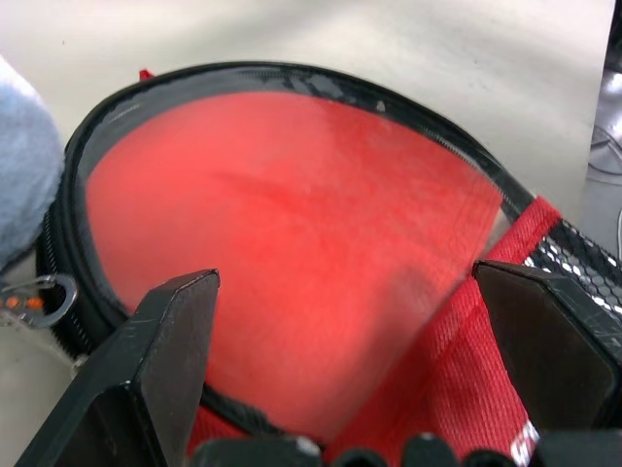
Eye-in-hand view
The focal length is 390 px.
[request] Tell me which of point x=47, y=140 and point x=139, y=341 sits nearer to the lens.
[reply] point x=139, y=341
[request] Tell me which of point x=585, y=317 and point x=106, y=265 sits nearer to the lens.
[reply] point x=585, y=317
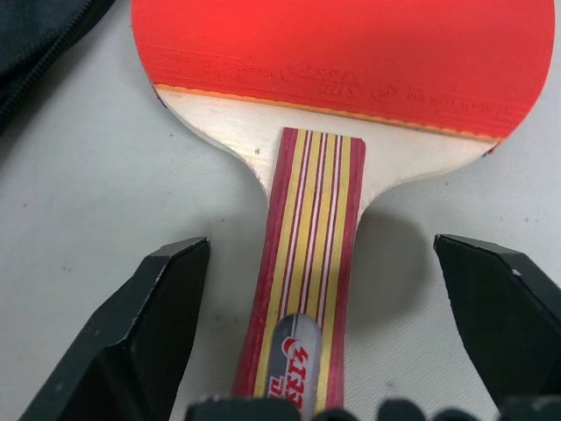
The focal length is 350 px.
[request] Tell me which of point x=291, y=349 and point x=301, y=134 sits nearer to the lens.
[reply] point x=291, y=349
